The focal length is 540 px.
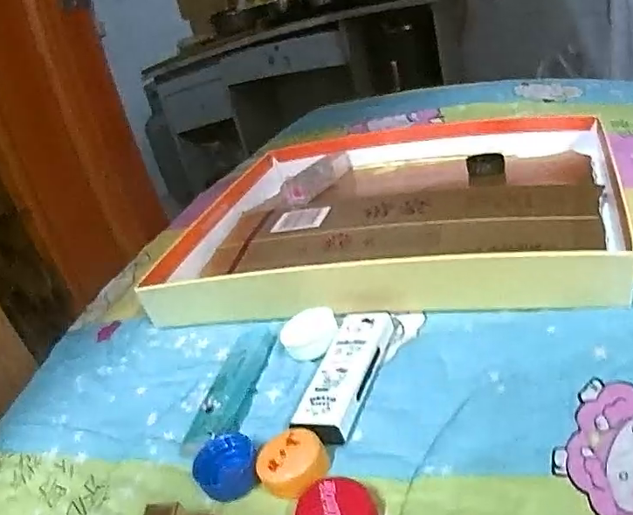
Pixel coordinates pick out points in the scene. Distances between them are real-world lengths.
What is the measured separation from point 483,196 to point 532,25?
2.01 m

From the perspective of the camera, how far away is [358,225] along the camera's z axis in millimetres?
382

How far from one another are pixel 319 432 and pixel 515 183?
25.1 cm

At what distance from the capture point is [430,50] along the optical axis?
183.1cm

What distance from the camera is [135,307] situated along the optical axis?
40.3 cm

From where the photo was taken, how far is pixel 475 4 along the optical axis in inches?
79.74

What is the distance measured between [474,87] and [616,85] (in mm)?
191

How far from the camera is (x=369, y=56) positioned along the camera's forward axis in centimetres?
191.4

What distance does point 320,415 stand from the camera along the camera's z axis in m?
0.22

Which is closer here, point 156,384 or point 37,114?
point 156,384

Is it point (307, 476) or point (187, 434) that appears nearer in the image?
point (307, 476)

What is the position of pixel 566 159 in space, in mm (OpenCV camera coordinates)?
(192, -87, 398)

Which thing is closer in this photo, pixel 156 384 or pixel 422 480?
pixel 422 480

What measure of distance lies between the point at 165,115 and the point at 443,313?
2.19 metres

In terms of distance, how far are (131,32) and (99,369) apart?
2.80 m

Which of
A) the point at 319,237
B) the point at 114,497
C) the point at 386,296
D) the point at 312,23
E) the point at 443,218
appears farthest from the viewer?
the point at 312,23

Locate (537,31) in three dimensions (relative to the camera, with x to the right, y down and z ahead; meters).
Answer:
(0.828, -0.989, 1.991)

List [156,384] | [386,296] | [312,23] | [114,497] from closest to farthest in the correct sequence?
[114,497]
[386,296]
[156,384]
[312,23]

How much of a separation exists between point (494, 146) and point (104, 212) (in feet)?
1.15

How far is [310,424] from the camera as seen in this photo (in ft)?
0.73

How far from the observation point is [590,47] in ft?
6.37

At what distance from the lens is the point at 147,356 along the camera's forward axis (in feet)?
1.10

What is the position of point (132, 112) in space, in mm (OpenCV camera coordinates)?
(-1063, -854, 2876)
